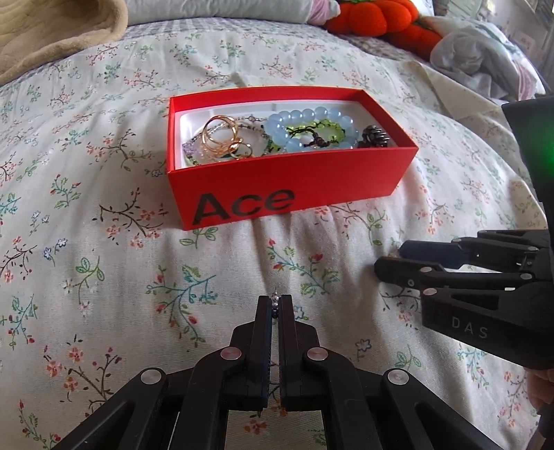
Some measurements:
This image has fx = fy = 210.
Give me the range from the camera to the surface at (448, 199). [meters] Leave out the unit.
0.231
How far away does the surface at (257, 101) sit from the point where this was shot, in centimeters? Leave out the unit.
19.5
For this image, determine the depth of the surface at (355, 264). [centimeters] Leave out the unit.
16.7
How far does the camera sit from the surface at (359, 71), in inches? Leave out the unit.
15.8
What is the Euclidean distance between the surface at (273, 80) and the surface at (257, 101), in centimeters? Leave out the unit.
18.5
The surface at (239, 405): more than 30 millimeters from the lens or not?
yes
